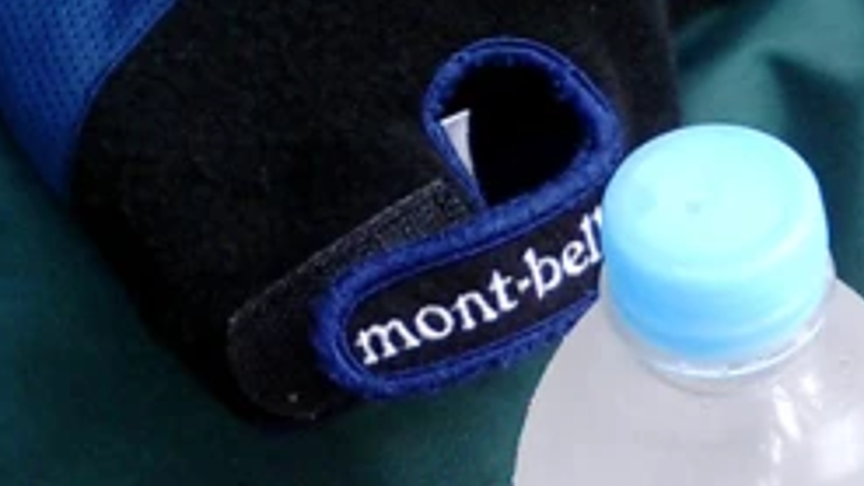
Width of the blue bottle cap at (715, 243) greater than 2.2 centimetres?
yes
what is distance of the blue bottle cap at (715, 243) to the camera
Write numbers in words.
thirty-nine centimetres
